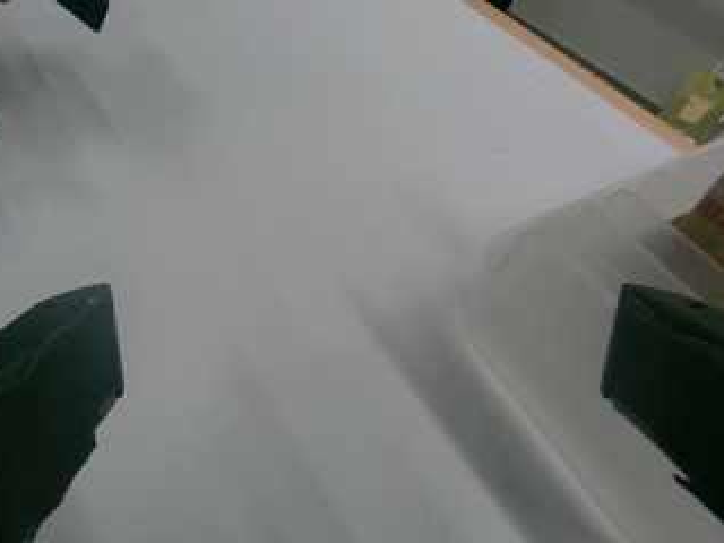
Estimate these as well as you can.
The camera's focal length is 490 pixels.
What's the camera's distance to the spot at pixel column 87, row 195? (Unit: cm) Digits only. 25.6
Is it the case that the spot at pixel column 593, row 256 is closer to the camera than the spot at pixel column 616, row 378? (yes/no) No
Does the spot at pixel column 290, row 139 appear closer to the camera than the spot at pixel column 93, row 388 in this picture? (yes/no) No
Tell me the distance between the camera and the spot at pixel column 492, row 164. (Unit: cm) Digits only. 33.4
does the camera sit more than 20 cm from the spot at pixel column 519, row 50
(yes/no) Yes
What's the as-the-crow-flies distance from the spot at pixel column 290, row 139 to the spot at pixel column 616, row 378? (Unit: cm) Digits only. 26.3
